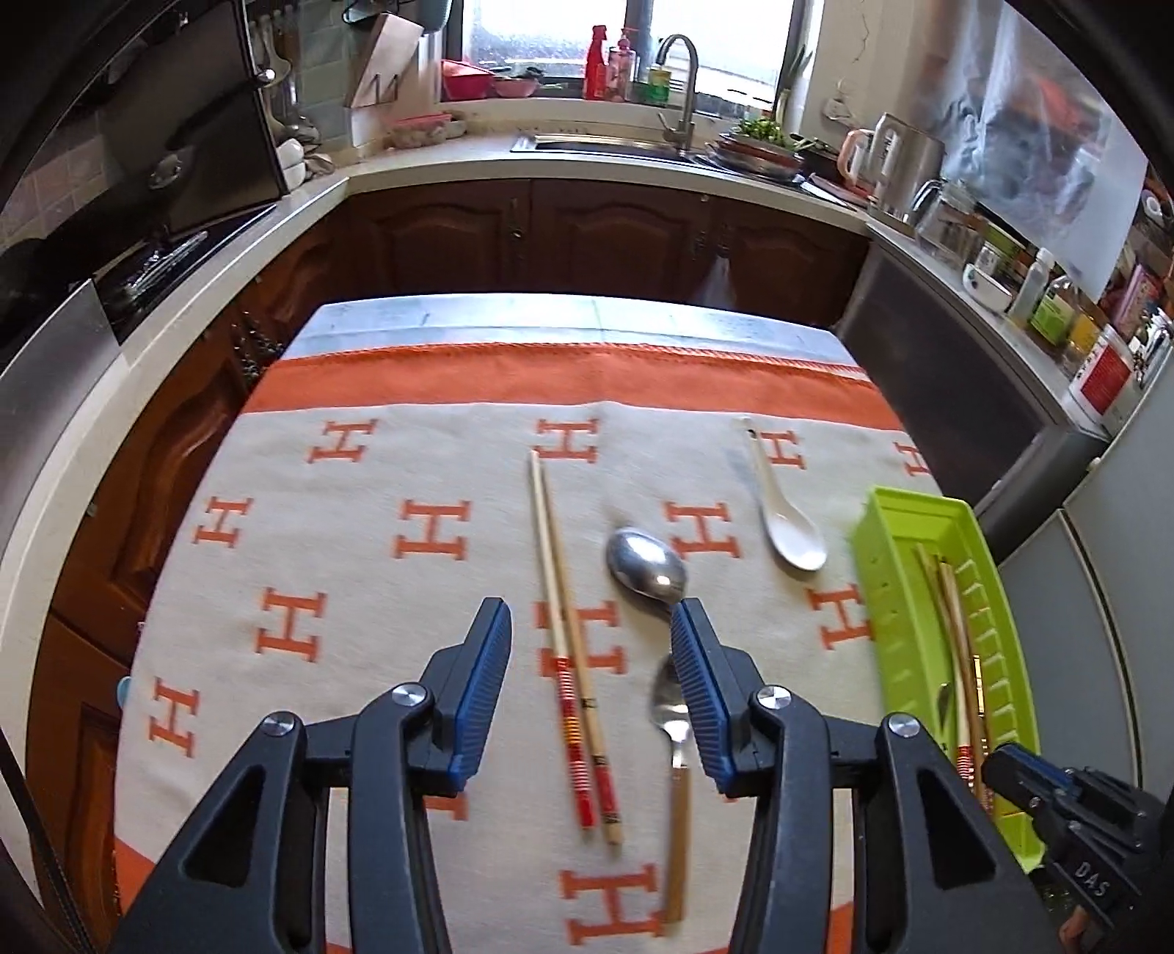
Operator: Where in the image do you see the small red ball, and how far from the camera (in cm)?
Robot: I can't tell, because I don't see any small red ball.
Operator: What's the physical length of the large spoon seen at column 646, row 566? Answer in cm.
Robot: 5.3 cm.
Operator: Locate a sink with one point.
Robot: column 610, row 144
